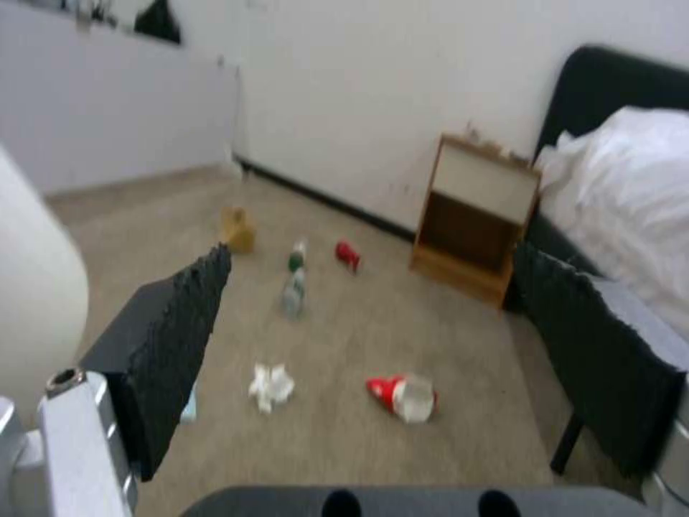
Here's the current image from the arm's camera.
Compared with point (671,157), is point (497,42) farther from the camera? yes
Compared with point (95,63), is point (629,217) farther from the camera? no
Compared with point (162,145), is point (411,397) farther from the camera? no
